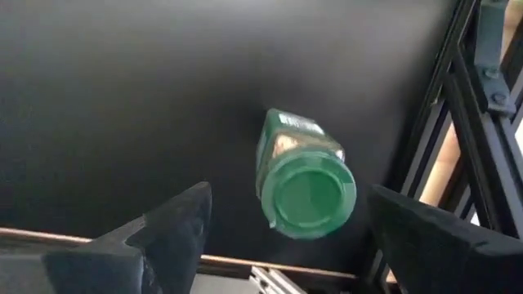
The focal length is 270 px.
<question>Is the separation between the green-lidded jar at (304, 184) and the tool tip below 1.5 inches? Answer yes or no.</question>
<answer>yes</answer>
